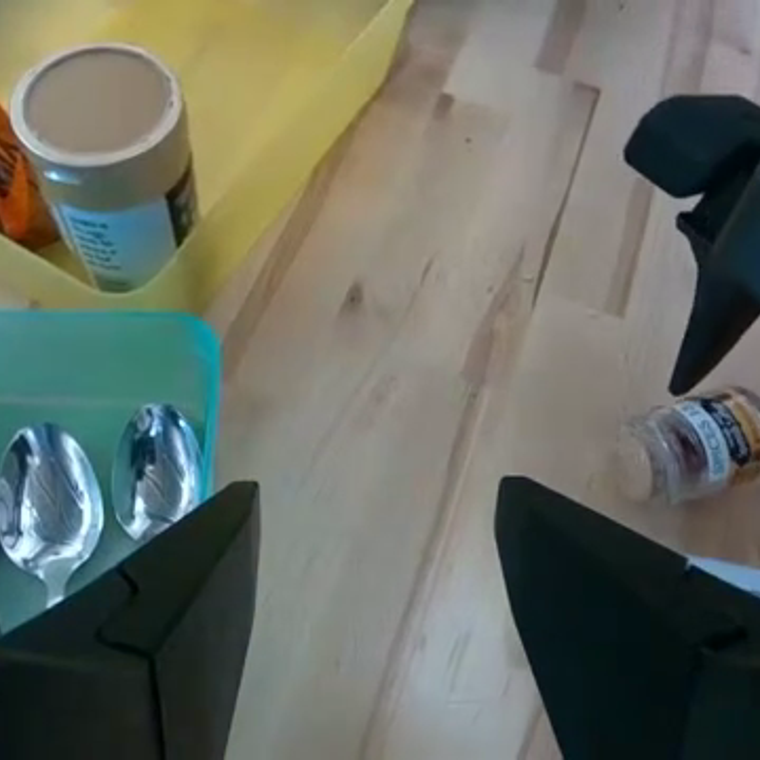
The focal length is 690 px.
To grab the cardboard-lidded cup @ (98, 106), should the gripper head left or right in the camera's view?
left
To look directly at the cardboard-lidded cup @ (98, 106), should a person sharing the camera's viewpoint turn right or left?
left
